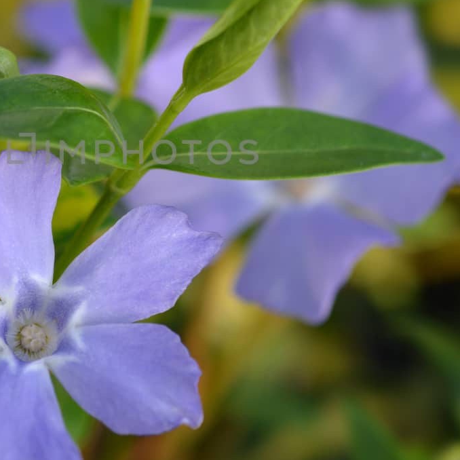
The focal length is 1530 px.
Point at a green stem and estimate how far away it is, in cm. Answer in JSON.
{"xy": [121, 182], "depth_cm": 17.8}
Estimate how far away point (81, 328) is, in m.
0.179
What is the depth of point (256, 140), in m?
0.180
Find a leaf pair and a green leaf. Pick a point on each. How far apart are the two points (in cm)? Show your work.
Leaf pair: pixel (220, 161), depth ~ 18.0 cm
Green leaf: pixel (285, 144), depth ~ 17.9 cm
Gap across the image ~ 0.8 cm
Depth gap = 18.0 - 17.9 = 0.1 cm
Total distance = sqrt(gap across the image**2 + depth gap**2) = sqrt(0.8**2 + 0.1**2) = 0.8 cm
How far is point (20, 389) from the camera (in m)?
0.171
